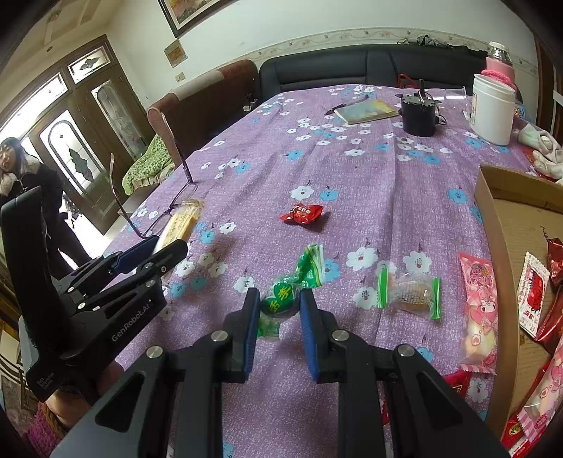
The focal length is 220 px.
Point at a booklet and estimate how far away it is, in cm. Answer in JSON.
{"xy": [366, 111], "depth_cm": 33.7}
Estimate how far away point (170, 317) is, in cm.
18.8
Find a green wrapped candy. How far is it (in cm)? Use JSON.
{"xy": [292, 285], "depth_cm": 11.4}
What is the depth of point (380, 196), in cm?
20.0
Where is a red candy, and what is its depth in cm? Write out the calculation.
Pixel: (302, 213)
Opposite edges: (300, 225), (302, 203)
Size in the image = √((302 − 300)² + (225 − 203)²) = 22 px
Actual size ≈ 2.2 cm
Distance = focal length × actual size / size in the image = 220 × 2.2 / 22 = 22.0 cm
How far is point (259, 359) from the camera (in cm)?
14.3
